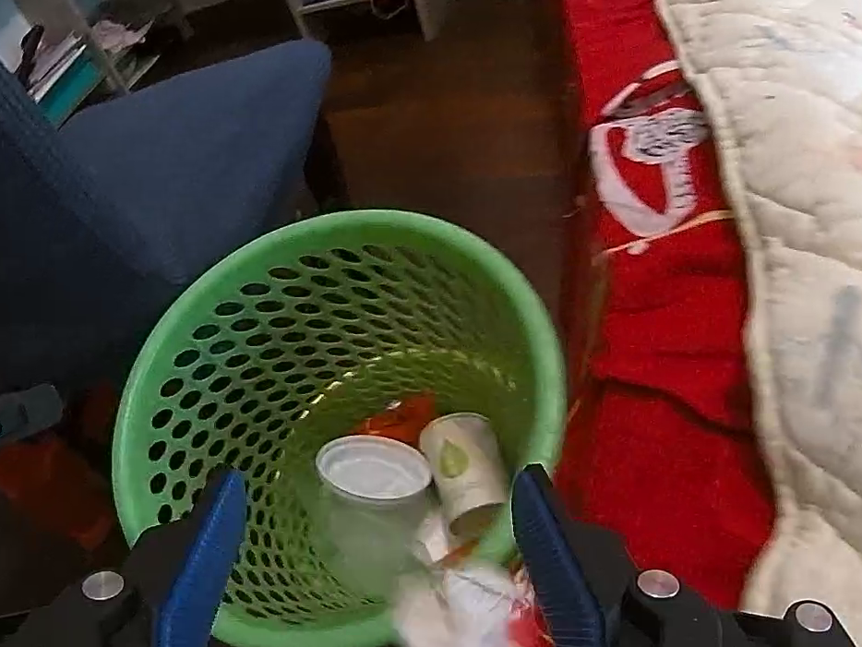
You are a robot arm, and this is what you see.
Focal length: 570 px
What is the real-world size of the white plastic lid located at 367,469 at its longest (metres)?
0.09m

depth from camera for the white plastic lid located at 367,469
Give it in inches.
18in

